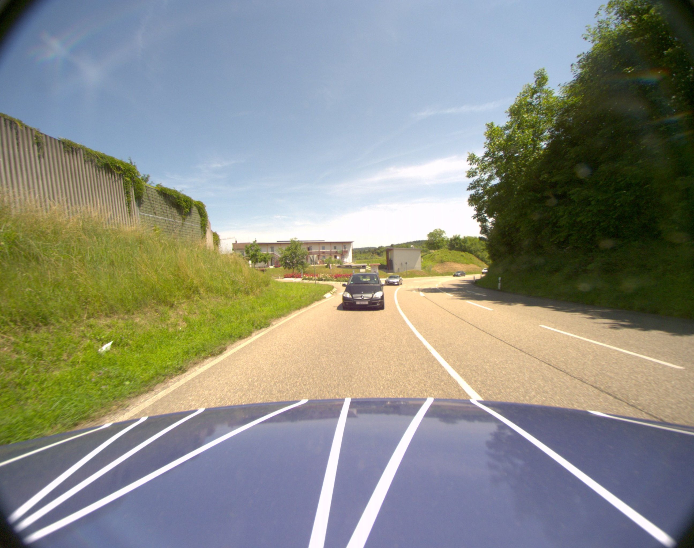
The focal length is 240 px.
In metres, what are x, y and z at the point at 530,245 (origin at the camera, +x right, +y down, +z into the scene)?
(13.56, -2.34, 18.18)

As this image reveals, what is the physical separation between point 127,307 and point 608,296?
17.8m

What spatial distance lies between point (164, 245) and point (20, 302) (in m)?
6.96

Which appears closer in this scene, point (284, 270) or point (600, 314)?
point (600, 314)

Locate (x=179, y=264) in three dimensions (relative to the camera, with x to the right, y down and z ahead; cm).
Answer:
(-634, -47, 916)

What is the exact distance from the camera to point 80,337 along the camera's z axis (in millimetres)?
4558

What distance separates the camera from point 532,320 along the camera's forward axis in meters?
9.47

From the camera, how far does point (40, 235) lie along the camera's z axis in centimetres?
599

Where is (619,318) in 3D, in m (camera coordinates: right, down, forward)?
(10.09, 1.56, 9.08)

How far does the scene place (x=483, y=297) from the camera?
19.0 metres

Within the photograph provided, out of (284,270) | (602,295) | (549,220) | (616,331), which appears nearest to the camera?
(616,331)

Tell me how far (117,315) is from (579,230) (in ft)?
67.7

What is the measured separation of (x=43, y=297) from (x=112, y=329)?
3.81 feet

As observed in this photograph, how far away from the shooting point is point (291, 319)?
9.08 metres

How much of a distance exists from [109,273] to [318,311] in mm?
6907

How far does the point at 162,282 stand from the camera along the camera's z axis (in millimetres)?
7225

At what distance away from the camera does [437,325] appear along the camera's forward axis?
8442 mm

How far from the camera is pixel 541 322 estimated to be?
354 inches

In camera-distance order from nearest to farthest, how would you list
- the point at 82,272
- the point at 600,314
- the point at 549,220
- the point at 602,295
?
1. the point at 82,272
2. the point at 600,314
3. the point at 602,295
4. the point at 549,220

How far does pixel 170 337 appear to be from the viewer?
5827mm

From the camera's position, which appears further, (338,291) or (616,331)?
(338,291)

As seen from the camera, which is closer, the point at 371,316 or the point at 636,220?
the point at 371,316

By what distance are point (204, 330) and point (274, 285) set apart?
10.2 m
